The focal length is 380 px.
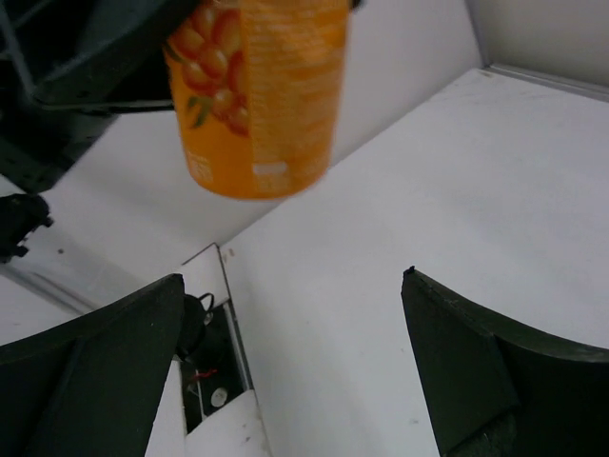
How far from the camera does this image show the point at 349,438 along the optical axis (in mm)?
444

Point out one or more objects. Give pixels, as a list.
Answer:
- orange bottle (257, 95)

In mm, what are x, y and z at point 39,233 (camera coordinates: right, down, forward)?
(-528, 5, 736)

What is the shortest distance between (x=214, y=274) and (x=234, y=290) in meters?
0.085

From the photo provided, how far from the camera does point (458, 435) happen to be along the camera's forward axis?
9.5 centimetres

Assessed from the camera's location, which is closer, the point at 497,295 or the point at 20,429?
the point at 20,429

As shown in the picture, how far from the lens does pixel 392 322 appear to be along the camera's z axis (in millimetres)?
515

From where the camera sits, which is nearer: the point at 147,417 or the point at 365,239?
the point at 147,417

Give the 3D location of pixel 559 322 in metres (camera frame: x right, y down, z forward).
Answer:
(0.280, 0.101, 0.410)

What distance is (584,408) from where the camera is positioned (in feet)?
0.176

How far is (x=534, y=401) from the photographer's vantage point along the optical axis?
62 mm

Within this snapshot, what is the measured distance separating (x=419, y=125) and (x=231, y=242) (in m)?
0.478

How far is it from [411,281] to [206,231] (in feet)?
2.503

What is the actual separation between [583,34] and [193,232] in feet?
2.665

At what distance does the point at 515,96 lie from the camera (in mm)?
693

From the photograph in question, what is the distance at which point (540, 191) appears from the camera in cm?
53.1

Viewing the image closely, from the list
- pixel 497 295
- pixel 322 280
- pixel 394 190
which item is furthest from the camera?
pixel 394 190

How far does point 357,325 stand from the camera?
54.2 cm
